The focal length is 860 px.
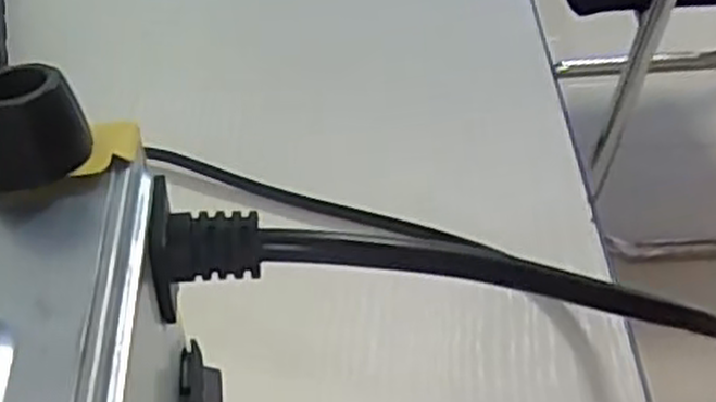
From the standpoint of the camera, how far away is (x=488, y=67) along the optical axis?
1.041 meters

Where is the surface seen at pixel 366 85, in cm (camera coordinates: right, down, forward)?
(0.8, -13.8, 103.3)

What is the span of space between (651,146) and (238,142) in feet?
3.076

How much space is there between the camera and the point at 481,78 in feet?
3.450

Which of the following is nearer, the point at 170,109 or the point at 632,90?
the point at 170,109

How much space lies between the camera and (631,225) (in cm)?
168.8

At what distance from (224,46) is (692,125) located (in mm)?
1076

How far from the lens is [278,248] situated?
0.143 metres

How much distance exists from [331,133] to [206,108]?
6.57 inches

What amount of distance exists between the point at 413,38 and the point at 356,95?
4.11 inches

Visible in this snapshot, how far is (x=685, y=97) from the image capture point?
5.662 ft

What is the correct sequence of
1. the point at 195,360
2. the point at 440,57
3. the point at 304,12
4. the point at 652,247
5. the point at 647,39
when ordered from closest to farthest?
the point at 195,360
the point at 304,12
the point at 440,57
the point at 647,39
the point at 652,247

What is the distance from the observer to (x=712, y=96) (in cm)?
173.6

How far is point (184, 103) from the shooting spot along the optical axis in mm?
987

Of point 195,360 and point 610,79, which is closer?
point 195,360

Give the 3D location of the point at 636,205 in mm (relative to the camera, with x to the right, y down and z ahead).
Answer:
(485, 1, 1682)

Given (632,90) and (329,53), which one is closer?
(329,53)

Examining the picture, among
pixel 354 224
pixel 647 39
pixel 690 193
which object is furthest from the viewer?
pixel 690 193

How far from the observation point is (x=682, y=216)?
1.696 metres

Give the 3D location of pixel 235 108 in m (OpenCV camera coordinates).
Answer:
(-0.143, -0.108, 0.995)

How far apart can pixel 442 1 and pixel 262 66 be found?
210 millimetres

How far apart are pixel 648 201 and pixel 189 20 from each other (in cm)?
105.7

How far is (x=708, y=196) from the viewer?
5.576 ft
